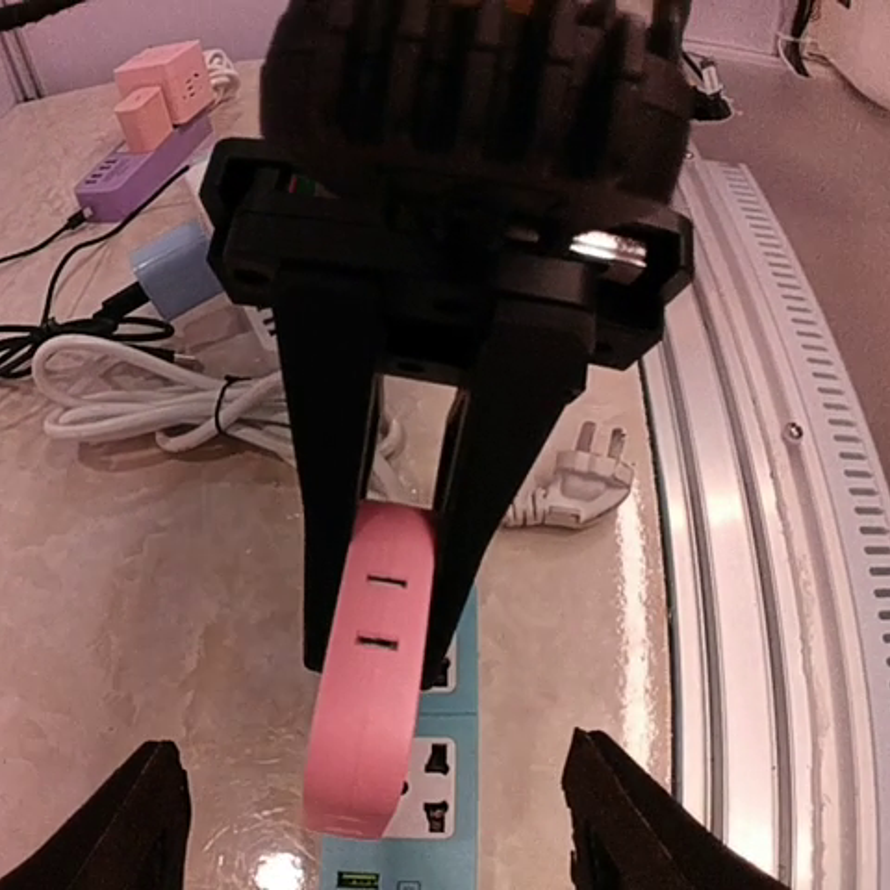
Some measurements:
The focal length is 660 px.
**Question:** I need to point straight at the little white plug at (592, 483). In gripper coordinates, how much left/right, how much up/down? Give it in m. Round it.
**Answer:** 0.09 meters to the right, 0.04 meters down

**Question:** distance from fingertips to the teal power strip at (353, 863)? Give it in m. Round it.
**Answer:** 0.11 meters

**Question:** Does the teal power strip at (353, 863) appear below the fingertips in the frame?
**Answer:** yes

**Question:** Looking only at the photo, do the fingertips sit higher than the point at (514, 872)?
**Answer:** yes

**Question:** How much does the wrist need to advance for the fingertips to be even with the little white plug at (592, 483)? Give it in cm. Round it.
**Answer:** 16 centimeters

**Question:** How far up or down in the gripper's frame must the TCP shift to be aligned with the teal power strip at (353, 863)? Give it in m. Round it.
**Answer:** 0.11 meters down

